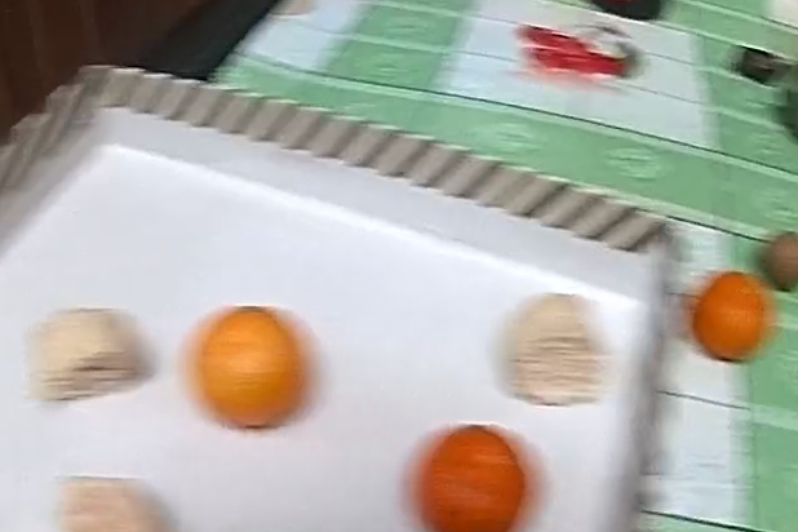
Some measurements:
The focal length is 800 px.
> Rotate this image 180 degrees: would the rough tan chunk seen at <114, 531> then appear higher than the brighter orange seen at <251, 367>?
Yes
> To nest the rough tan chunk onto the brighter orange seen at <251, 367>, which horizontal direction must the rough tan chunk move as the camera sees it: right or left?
Right
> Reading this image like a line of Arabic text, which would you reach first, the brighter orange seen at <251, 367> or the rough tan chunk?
The brighter orange
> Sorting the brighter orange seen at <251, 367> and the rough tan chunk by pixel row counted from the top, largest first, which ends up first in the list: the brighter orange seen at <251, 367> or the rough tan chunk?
The rough tan chunk
